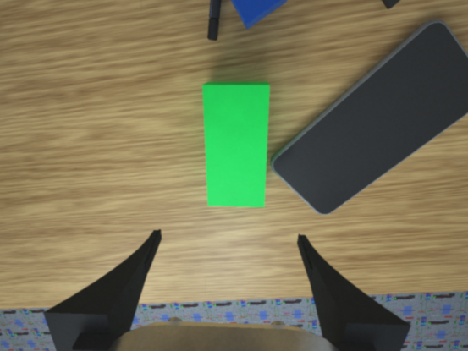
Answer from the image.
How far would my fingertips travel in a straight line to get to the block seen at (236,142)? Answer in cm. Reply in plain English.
The block seen at (236,142) sits 6.6 centimetres from the gripper's fingertips.
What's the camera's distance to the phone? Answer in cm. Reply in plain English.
As far as I can tell, the phone is 19.2 centimetres from the camera.
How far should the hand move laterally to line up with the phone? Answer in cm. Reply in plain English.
To be in line with the phone, the fingertips should slide 11.3 centimetres to the right.
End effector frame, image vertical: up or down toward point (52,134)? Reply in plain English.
As shown by the wrist cam, the gripper reaches point (52,134) in aim by moving up.
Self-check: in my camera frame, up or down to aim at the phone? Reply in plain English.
To be aimed dead at the phone, I should move in my camera view up.
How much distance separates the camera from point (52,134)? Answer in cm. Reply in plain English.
Point (52,134) sits 22.3 centimetres from the camera.
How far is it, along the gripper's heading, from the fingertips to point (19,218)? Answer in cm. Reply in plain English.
Ignoring sideways offset, point (19,218) is ahead of the fingertips along the gripper's axis by 8.6 centimetres.
